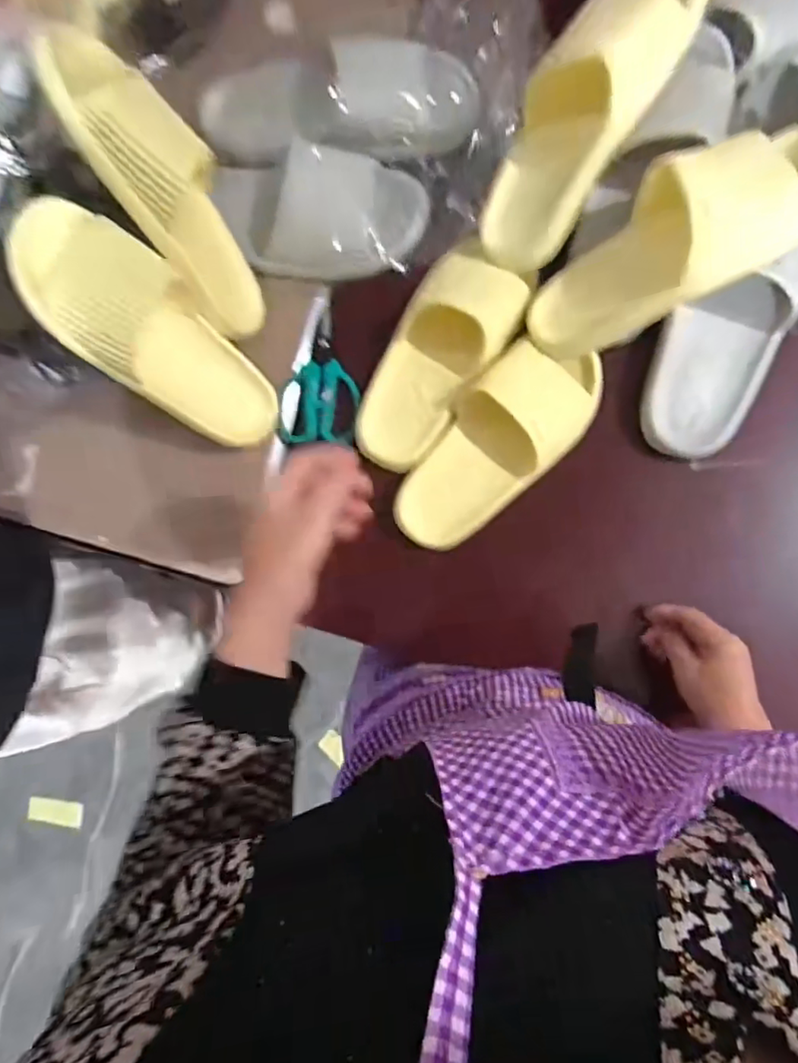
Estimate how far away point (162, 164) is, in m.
0.471
